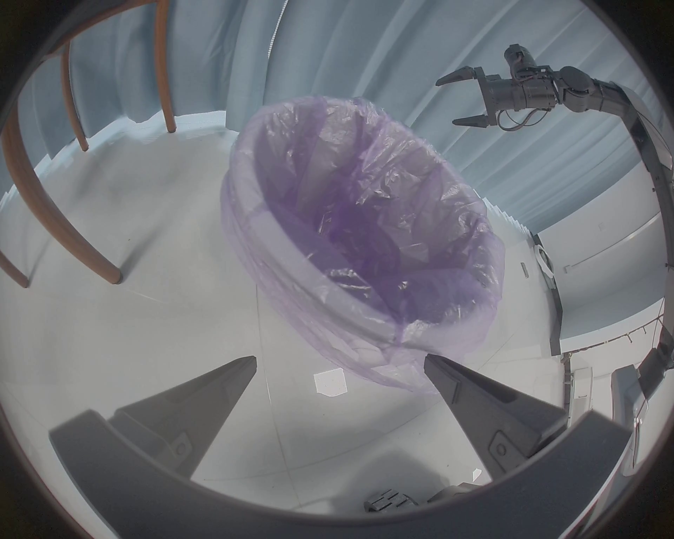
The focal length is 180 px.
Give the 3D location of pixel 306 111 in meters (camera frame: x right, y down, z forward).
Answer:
(-0.027, -0.143, 0.130)

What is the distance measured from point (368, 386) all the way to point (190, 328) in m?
0.302

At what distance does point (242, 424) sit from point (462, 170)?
1039 mm

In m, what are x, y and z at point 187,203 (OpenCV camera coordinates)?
(-0.286, -0.127, 0.273)

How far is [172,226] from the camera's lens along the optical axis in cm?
24.9

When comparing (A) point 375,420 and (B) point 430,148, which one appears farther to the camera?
(A) point 375,420

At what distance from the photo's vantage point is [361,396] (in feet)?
0.887

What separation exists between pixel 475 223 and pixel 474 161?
2.715 feet

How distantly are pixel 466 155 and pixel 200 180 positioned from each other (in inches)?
35.32

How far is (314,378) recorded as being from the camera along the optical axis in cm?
25.6

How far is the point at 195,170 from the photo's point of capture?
30.1cm

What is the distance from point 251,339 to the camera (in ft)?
0.807

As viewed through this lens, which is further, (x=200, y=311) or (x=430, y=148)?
(x=200, y=311)

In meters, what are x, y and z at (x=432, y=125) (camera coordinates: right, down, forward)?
(0.319, -0.483, 0.462)

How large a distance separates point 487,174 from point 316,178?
971 millimetres

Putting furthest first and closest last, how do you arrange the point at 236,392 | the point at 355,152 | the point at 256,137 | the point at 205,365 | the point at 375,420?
1. the point at 375,420
2. the point at 205,365
3. the point at 355,152
4. the point at 256,137
5. the point at 236,392

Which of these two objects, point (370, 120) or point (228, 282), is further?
point (228, 282)

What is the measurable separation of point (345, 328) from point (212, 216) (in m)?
0.336

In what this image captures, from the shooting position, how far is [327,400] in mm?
250

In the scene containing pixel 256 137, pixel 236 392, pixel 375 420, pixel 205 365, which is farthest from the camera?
pixel 375 420

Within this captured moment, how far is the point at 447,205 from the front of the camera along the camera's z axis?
0.168 metres

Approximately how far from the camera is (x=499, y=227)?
0.910 meters

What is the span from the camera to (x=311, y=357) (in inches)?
10.58
